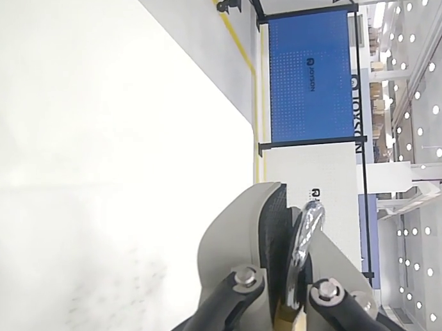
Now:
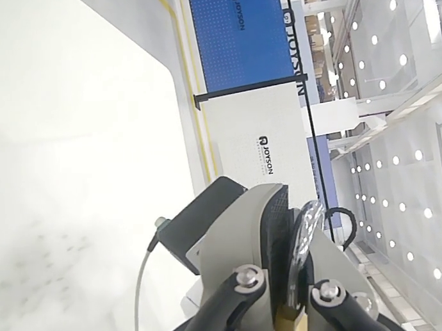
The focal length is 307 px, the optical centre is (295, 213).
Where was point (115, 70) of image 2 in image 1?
[213, 124]
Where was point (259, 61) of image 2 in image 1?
[323, 120]
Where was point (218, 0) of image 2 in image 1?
[294, 64]
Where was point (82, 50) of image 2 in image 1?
[194, 107]
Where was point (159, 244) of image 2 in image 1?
hidden
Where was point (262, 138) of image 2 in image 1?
[315, 190]
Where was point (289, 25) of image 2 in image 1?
[355, 89]
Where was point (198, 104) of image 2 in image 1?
[261, 151]
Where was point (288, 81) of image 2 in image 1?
[348, 141]
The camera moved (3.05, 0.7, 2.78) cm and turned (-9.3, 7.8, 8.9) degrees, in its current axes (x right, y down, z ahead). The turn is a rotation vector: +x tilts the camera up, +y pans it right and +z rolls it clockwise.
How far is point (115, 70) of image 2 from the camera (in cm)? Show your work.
Match in image 1: (213, 124)
Lens distortion: too large to triangulate
Estimated depth ~ 44.1 cm
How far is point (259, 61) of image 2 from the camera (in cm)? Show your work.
Match in image 1: (323, 120)
Lens distortion: small
With the camera's turn undone = (323, 120) rotated by (9.3, -7.8, -8.9) degrees = (262, 62)
Disparity in x = 262 - 259 = 3 px, too small to triangulate
Estimated depth ~ 306.7 cm
